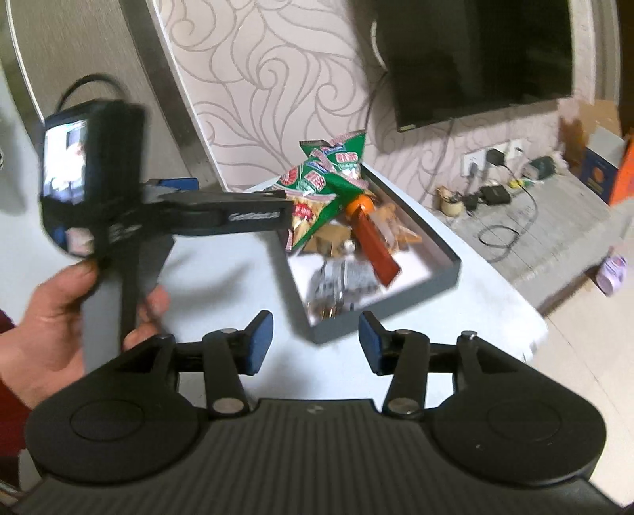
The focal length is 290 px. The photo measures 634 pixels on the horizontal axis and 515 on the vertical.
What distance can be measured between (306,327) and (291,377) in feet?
0.201

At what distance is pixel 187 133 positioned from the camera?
553 mm

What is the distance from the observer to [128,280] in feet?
0.479

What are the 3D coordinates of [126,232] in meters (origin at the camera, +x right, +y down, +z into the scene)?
(-0.095, -0.008, 0.127)

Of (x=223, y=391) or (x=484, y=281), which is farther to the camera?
(x=484, y=281)

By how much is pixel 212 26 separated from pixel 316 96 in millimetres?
301

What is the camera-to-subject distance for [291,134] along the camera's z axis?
0.687 m

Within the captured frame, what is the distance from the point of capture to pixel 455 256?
0.976ft

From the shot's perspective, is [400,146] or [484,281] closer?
[484,281]

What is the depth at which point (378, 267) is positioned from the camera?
33.5 cm

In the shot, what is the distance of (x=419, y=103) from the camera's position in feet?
2.099

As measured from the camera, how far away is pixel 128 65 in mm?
425

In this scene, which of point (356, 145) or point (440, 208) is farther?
point (440, 208)

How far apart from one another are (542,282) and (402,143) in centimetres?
61.6

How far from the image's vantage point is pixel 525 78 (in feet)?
2.151

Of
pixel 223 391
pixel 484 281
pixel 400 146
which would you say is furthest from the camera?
pixel 400 146

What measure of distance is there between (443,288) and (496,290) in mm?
67

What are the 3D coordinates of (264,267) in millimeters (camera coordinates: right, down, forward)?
(-73, 26, 414)

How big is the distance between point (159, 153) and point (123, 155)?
54.2 centimetres

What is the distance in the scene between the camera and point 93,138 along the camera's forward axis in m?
0.094

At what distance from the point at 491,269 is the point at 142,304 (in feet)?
1.171

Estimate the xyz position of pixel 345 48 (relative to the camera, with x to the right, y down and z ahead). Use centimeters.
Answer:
(7.1, -47.6, 58.9)

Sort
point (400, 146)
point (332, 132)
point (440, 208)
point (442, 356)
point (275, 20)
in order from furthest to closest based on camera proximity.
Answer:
point (440, 208) → point (400, 146) → point (332, 132) → point (275, 20) → point (442, 356)
